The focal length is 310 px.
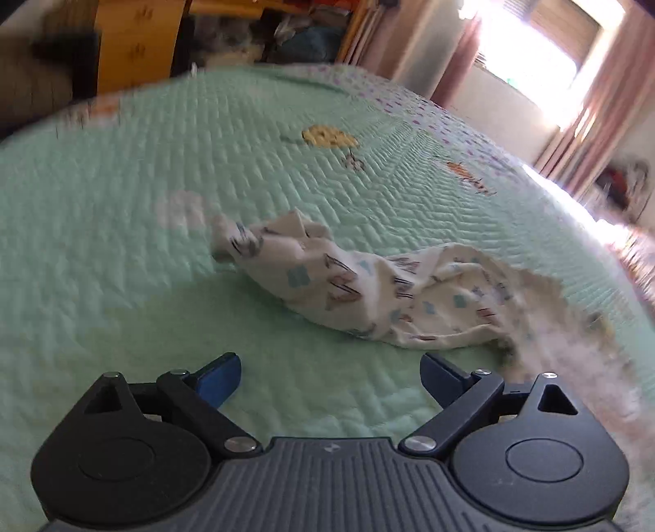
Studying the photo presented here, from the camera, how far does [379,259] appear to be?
215 millimetres

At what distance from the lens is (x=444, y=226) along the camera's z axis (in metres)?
0.353

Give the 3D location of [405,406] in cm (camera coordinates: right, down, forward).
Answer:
(4.6, 7.6, 17.6)

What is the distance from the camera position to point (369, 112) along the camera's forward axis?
0.601 m

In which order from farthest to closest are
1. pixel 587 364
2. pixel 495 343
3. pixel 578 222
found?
pixel 578 222 → pixel 587 364 → pixel 495 343

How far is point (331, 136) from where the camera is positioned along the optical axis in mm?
413

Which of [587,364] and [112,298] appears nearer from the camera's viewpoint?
[112,298]

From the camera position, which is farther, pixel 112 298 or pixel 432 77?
pixel 432 77

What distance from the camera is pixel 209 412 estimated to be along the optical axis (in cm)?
7.3

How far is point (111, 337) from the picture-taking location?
136 mm

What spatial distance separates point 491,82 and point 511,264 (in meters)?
2.146

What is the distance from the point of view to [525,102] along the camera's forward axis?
1.657 metres

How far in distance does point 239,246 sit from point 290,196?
134mm

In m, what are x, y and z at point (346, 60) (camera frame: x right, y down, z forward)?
(0.103, -1.484, 1.645)

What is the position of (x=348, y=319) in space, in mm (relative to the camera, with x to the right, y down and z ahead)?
(10, 22, 186)

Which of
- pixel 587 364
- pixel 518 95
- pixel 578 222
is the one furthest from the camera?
pixel 518 95

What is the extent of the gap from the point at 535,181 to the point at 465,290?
112.0 cm

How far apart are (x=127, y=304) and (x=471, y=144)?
1068mm

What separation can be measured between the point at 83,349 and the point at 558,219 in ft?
3.534

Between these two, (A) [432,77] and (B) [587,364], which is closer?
(B) [587,364]

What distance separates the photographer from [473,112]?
184.4 cm

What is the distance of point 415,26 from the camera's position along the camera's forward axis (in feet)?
4.705

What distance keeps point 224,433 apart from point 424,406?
0.495 feet
